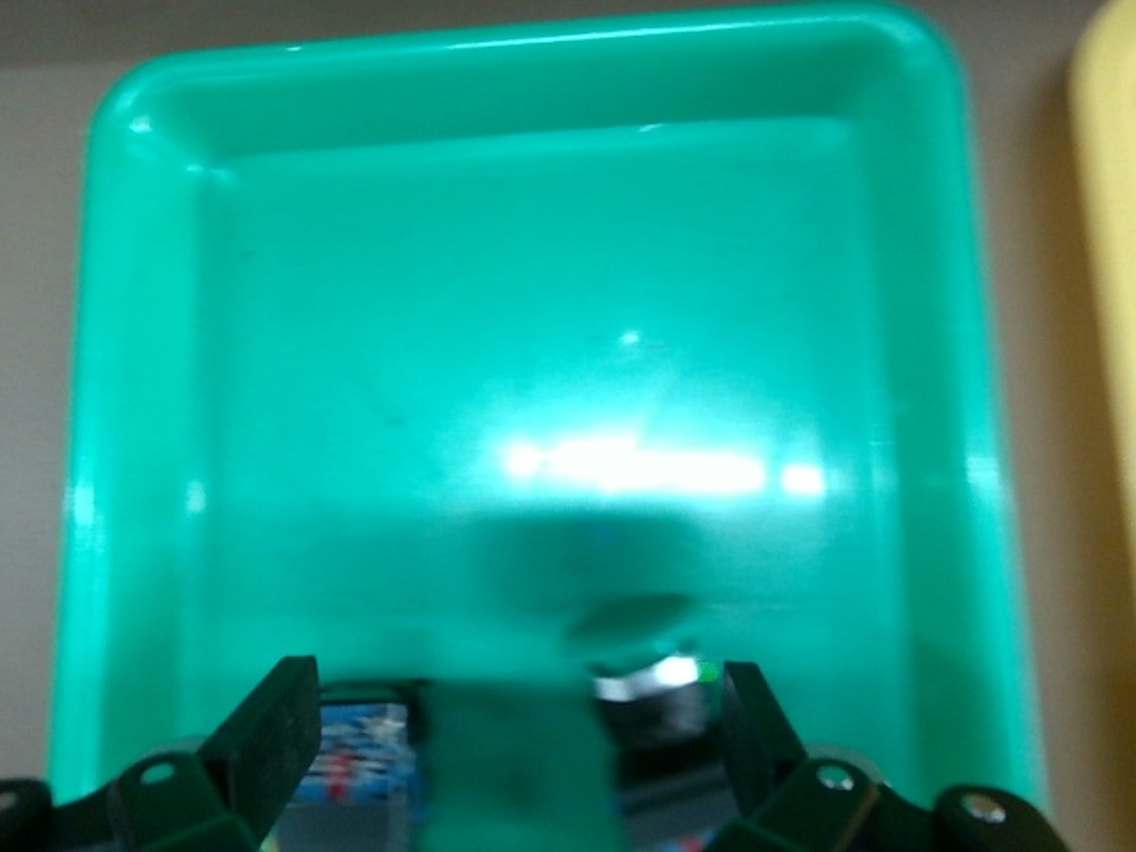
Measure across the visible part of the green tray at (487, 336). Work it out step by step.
Physical size ≈ 25.2 cm
Edge pixels: (69, 475), (997, 403)
Size in the image = √((997 − 69)² + (475 − 403)²) = 931 px
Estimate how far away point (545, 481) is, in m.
0.206
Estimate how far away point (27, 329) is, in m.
0.221
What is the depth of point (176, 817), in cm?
9.6
